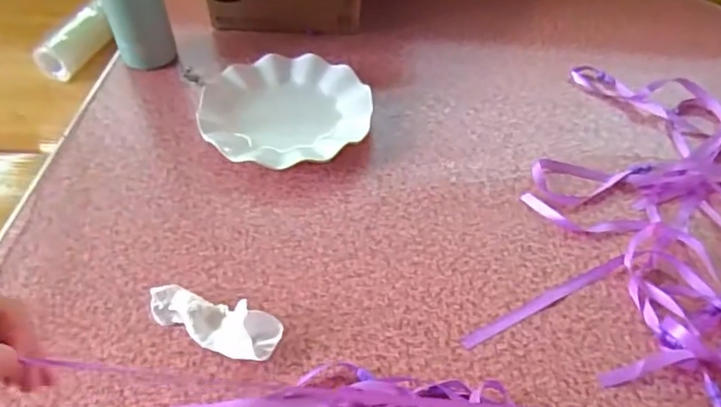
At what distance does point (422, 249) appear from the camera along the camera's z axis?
0.512 metres

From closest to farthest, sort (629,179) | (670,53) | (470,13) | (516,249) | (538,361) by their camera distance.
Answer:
(538,361)
(516,249)
(629,179)
(670,53)
(470,13)

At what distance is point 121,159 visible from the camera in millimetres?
578

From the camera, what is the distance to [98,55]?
2.340ft

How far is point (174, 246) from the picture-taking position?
510 millimetres

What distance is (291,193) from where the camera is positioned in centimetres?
55.5

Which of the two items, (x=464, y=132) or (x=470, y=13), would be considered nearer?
(x=464, y=132)

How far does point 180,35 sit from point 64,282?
0.407m

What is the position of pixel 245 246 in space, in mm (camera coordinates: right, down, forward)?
(-103, 39, 511)

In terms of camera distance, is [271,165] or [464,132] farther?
[464,132]

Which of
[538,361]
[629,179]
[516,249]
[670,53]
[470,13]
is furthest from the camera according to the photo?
[470,13]

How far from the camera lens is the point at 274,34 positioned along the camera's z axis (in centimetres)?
73.6

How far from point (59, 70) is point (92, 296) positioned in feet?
1.157

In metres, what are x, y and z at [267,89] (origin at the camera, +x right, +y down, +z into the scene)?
(-0.106, -0.130, 0.647)

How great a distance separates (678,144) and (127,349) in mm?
570

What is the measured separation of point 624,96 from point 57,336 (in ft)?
2.074

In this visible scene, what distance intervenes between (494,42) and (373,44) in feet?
0.528

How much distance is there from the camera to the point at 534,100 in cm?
66.3

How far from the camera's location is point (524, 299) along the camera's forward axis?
1.571ft

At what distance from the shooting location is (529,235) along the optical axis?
52.6cm

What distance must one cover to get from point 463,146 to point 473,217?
9.7 cm

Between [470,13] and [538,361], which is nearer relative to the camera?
[538,361]

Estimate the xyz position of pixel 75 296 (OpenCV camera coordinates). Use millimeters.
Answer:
(-237, 77, 472)
